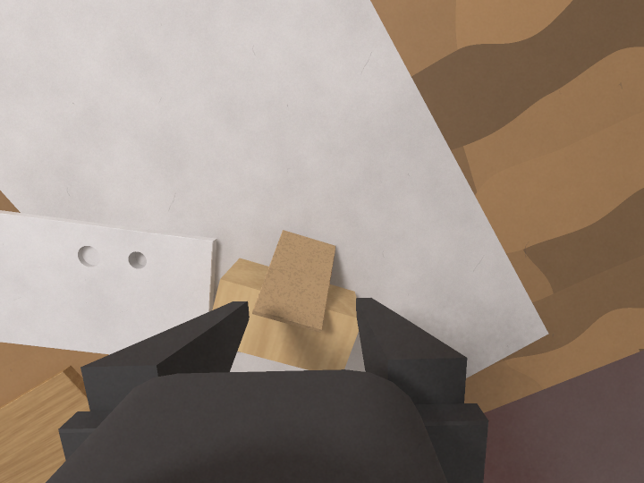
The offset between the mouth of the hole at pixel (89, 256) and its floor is 4mm.
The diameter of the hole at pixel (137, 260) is 13mm.
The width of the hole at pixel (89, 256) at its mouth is 16mm.
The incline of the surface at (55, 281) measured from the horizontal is 0 deg.
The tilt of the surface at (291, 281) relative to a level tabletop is 59 deg.
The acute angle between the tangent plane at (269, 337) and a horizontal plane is 0 deg.
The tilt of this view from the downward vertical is 13 deg.
